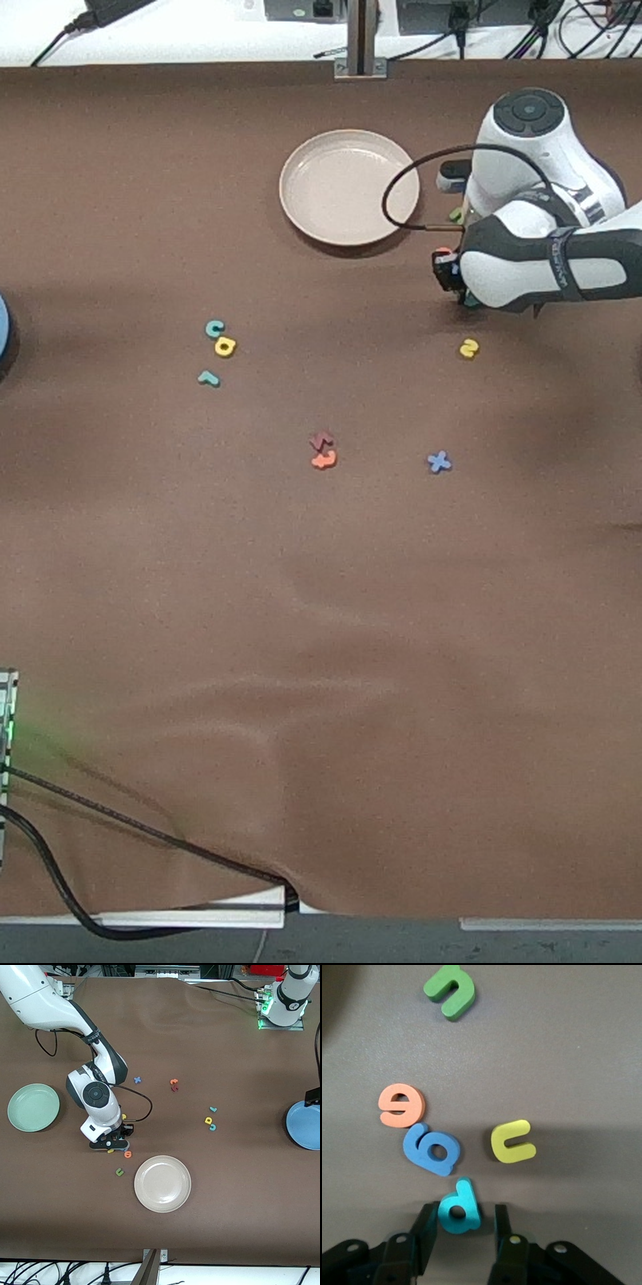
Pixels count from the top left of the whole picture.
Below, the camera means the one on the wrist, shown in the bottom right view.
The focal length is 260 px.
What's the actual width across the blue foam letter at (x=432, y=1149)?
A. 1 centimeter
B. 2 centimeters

B

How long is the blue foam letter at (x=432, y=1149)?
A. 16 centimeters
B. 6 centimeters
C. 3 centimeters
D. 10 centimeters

C

